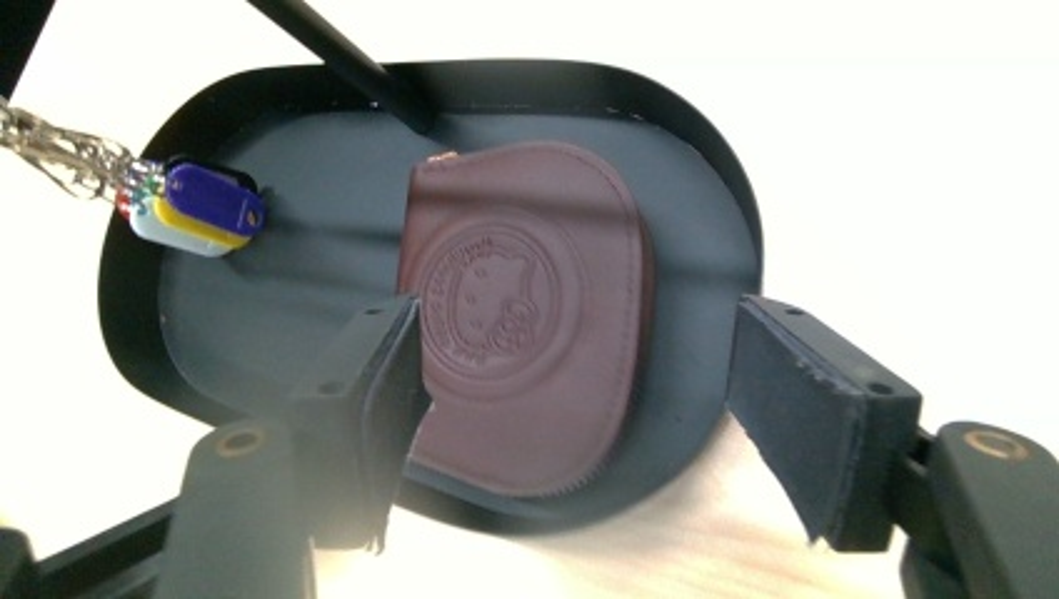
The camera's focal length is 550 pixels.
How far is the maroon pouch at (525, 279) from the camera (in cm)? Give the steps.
Real size ≈ 11.0 cm
Edge pixels: (525, 143), (525, 497)
Size in the image = 497 − 143 = 354 px
Distance from the camera = focal length × real size / size in the image = 550 × 11.0 / 354 = 17.1 cm
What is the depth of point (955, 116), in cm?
15.8
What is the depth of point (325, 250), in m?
0.242
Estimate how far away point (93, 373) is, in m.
0.286
